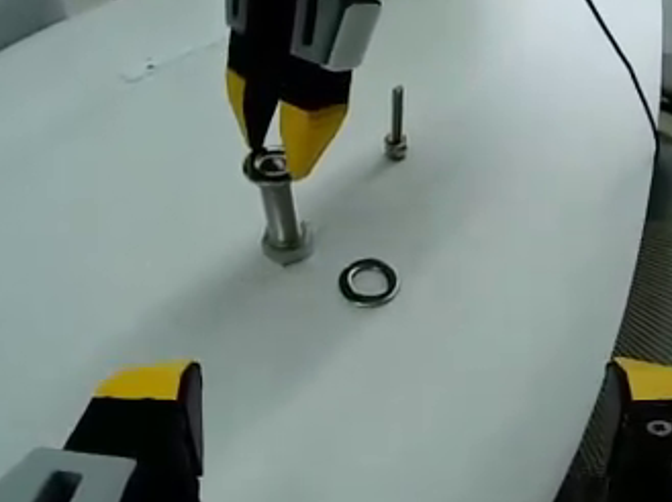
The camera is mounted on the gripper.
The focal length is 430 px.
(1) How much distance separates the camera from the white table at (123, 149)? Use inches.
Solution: 14.8 inches
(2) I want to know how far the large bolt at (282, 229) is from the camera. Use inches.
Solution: 10.1 inches
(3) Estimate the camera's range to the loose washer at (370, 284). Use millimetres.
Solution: 261 millimetres
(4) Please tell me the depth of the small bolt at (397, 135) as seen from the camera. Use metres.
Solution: 0.336 metres
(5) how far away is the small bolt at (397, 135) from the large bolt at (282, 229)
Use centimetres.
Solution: 13.8 centimetres
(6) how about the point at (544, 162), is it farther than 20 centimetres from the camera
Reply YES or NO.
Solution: YES
